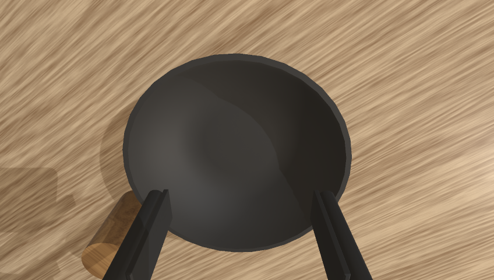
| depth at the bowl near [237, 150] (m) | 0.187 |
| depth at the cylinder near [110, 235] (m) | 0.166 |
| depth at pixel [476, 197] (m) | 0.205 |
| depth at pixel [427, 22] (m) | 0.154 |
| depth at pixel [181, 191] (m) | 0.187 |
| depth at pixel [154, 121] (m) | 0.160 |
